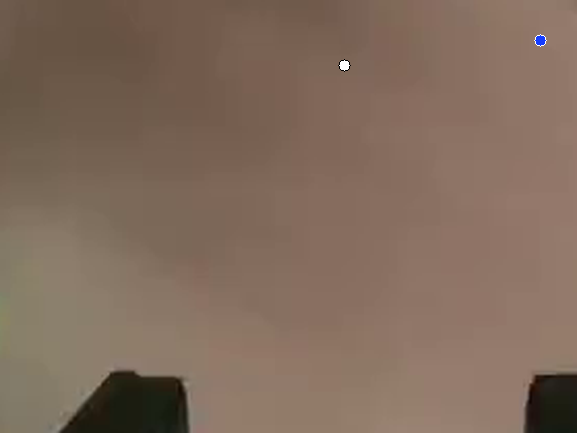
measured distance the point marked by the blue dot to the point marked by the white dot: 0.144 m.
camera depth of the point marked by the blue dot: 0.554 m.
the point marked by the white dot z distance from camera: 0.574 m.
